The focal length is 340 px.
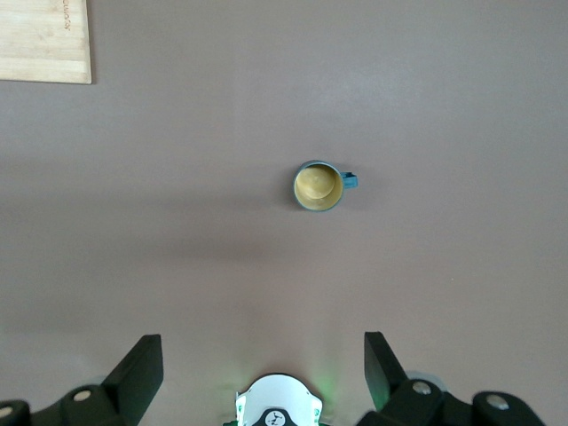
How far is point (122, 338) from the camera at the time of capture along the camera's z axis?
2.429ft

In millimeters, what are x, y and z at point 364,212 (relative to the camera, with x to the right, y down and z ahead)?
(148, -4, 653)

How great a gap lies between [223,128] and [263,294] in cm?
33.6

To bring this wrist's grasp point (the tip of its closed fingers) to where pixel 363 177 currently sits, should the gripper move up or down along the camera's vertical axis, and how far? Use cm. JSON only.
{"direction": "up", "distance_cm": 12.9}

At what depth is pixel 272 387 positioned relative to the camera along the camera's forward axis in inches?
28.33

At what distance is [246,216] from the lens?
666 millimetres

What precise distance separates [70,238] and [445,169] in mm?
747

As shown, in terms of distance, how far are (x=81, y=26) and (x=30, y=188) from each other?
12.79 inches

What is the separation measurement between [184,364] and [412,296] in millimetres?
507

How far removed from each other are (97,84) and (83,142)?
0.363 ft

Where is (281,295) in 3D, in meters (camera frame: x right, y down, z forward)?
(-0.009, 0.166, 0.699)

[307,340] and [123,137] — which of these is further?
[307,340]

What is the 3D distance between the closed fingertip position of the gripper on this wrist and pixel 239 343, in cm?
61.1

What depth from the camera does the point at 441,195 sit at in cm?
63.7

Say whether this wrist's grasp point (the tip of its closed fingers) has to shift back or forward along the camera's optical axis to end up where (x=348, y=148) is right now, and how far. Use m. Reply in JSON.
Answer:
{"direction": "forward", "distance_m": 0.464}

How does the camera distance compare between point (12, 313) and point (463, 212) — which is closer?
point (463, 212)

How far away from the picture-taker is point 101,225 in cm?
68.5

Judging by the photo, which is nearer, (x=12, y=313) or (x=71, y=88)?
(x=71, y=88)

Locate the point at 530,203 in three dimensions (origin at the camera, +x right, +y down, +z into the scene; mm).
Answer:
(453, -20, 632)

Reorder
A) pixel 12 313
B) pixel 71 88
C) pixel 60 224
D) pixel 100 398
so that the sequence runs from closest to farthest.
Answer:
pixel 100 398, pixel 71 88, pixel 60 224, pixel 12 313

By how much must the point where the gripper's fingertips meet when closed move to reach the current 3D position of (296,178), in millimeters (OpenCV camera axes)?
(30, -125, 472)

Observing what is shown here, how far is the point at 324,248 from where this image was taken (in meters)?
0.672

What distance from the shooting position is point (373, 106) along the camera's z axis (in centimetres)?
60.9

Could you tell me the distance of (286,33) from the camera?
589mm

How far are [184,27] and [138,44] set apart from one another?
0.286 ft

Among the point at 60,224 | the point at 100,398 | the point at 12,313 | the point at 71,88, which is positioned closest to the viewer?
the point at 100,398

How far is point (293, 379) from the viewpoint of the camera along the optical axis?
74.1 cm
